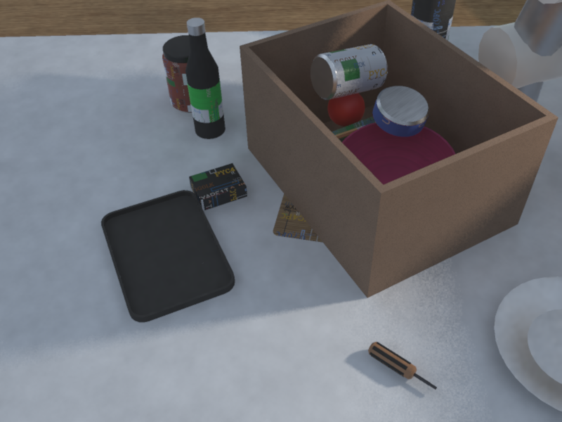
In this picture, how far from the camera is the tray seen at (166, 255)? Round it. Don't use digits.
Ninety-seven centimetres
Measure how far the can seen at (400, 111) and the box seen at (218, 186) are from each other. Round it. Don't use digits.
Thirty-three centimetres
So is the point at (241, 111) further from the camera than 50 centimetres, would you say?
Yes
